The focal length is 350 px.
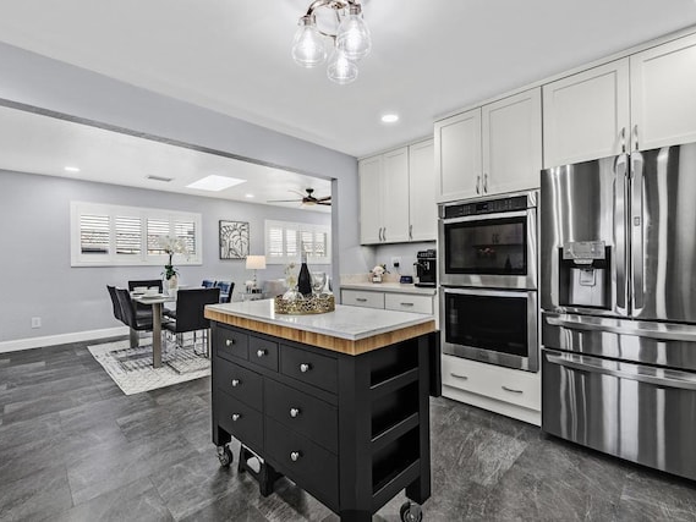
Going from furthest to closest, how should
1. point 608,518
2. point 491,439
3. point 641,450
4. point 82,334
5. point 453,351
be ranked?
point 82,334
point 453,351
point 491,439
point 641,450
point 608,518

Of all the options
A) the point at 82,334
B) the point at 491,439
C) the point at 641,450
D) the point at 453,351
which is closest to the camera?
the point at 641,450

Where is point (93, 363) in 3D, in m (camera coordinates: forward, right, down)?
(4.27, -3.10, 1.25)

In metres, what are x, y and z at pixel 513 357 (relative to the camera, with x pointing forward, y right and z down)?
(2.66, 1.23, 0.72)

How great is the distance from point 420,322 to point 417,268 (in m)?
2.02

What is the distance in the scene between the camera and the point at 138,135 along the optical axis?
2.58 m

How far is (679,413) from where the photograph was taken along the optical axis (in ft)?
6.30

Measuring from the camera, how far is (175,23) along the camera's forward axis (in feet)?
6.24

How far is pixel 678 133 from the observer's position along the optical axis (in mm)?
2001

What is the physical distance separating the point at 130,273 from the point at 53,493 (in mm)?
4798

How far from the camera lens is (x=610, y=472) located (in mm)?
2052

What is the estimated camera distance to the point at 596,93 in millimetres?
2289

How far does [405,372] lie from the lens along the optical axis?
160 centimetres

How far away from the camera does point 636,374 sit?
6.72 ft

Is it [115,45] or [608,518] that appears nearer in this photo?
[608,518]

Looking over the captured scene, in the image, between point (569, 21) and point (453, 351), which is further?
point (453, 351)

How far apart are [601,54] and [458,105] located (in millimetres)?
982

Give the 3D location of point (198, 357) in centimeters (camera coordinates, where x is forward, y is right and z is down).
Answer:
(456, -194, 125)

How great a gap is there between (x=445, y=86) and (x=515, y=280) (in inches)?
60.3

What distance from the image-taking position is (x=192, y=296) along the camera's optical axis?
4.16 meters

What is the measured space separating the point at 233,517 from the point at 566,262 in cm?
243

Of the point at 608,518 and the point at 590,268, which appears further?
the point at 590,268

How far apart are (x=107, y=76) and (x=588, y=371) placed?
370 cm
